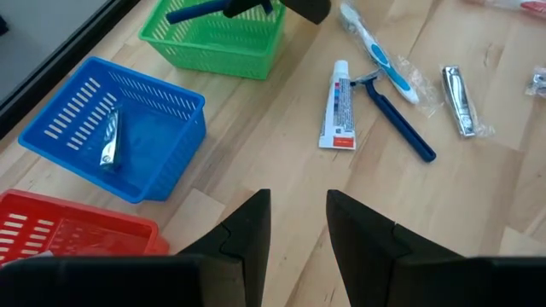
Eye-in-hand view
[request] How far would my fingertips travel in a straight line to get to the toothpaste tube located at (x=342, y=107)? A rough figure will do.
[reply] 20 cm
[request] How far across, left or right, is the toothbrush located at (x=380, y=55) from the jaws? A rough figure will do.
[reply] 11 cm to the right
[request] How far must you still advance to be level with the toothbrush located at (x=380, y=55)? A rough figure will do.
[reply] 25 cm
